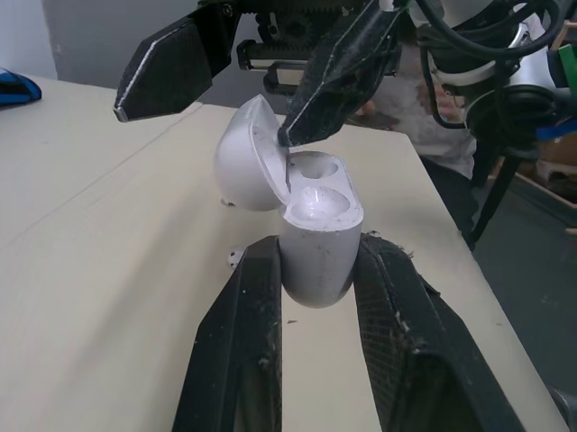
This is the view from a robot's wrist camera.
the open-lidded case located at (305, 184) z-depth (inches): 3.5
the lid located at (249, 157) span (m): 0.029
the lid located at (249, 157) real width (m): 0.020
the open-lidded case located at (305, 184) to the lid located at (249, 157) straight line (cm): 1.5
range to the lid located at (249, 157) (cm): 8.5
